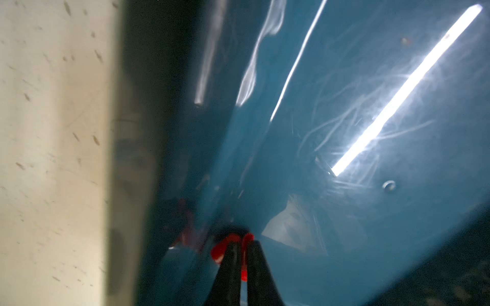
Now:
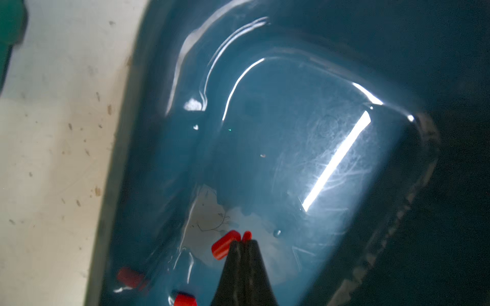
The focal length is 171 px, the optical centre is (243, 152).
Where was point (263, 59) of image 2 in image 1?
out of view
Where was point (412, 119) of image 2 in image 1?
out of view
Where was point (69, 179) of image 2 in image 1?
[78, 105]
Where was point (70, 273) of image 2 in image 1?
[98, 230]
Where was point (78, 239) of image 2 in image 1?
[102, 189]
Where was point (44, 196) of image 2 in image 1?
[51, 131]
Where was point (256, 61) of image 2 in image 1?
out of view
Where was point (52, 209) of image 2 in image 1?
[65, 149]
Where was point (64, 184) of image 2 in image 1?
[73, 112]
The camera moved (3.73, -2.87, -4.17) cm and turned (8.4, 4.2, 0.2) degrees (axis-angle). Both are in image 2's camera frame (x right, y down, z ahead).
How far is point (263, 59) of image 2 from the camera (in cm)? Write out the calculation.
In image 1: out of view, so can't triangulate
Depth ~ 9.2 cm
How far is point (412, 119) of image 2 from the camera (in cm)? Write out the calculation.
In image 1: out of view, so can't triangulate
Depth ~ 9.8 cm
